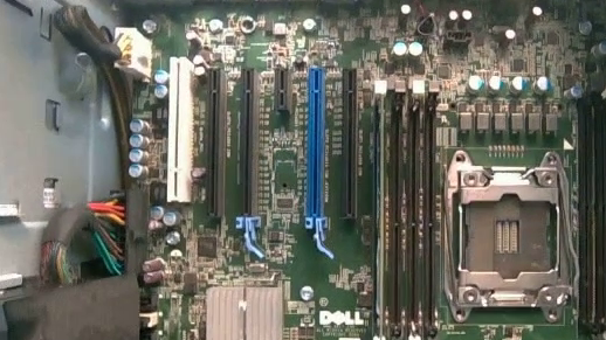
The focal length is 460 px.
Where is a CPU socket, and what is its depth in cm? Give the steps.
Location: (504, 240)
Opposite edges: (508, 167), (508, 306)
Apparent size = 306 − 167 = 139 px
True size ≈ 8.3 cm
Depth = focal length × true size ÷ apparent size = 460 × 8.3 ÷ 139 = 27.5 cm
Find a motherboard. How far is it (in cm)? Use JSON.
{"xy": [400, 185], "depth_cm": 27.9}
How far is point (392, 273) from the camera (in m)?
0.28
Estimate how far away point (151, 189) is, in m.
0.28
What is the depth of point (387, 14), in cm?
28.5
